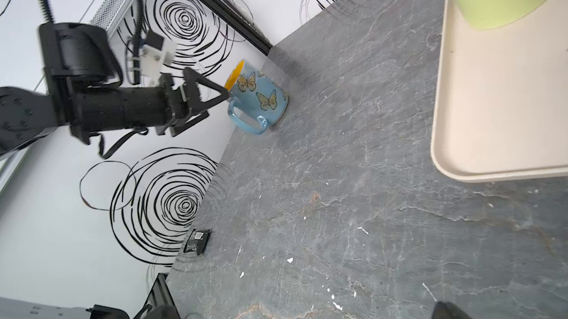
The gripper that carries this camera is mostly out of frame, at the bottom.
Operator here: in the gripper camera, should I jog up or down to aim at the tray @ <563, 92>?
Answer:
Up
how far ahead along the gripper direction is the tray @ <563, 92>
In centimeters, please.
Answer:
13.0 cm
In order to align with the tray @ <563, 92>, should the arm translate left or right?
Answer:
Right
